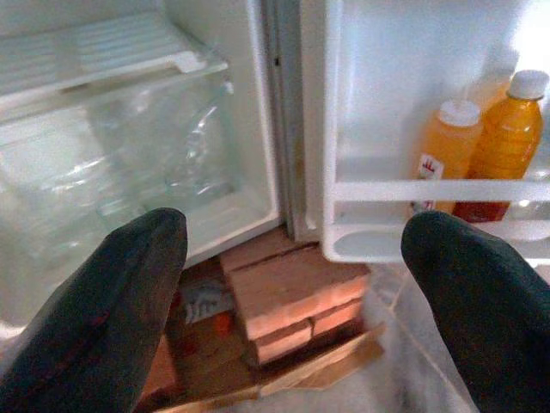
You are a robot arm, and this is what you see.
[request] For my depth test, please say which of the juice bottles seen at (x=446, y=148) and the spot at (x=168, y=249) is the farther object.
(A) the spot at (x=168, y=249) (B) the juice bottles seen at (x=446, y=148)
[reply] B
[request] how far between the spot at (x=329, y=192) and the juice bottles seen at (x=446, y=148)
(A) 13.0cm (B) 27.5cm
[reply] A
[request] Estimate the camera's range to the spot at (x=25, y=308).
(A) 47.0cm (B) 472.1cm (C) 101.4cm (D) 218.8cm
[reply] A
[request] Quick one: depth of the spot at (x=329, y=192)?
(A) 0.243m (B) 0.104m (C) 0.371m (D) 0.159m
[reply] C
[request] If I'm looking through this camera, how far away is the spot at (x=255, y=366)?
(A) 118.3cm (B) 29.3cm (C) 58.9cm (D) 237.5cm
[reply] C
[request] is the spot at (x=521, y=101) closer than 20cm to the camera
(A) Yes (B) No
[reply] B
